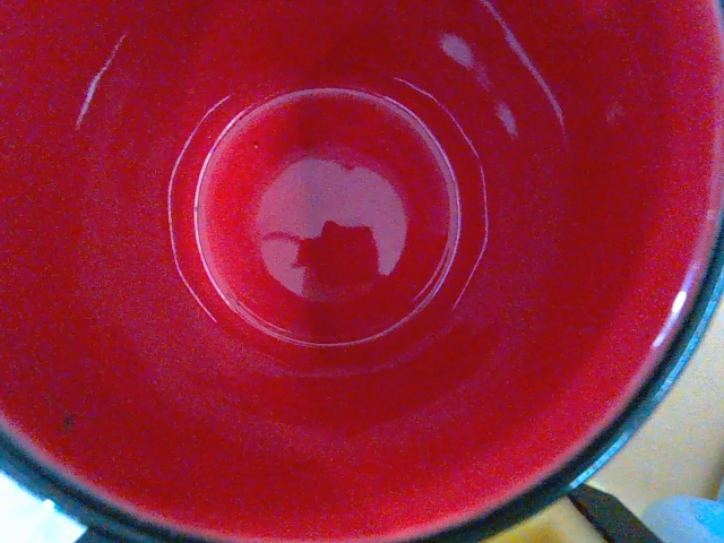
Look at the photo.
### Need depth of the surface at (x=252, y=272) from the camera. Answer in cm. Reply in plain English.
The depth of the surface at (x=252, y=272) is 12 centimetres.

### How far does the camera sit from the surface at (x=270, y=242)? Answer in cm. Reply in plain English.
The range from the camera to the surface at (x=270, y=242) is 12 centimetres.

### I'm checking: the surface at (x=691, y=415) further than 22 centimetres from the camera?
nope

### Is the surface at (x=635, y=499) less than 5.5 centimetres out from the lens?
nope

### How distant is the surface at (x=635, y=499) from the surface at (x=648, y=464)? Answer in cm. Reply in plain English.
The vector from the surface at (x=648, y=464) to the surface at (x=635, y=499) has a length of 1 centimetre.

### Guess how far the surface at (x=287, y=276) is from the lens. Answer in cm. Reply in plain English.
The surface at (x=287, y=276) sits 12 centimetres from the camera.

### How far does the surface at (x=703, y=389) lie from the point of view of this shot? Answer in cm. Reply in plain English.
The surface at (x=703, y=389) lies at roughly 13 centimetres from the camera.

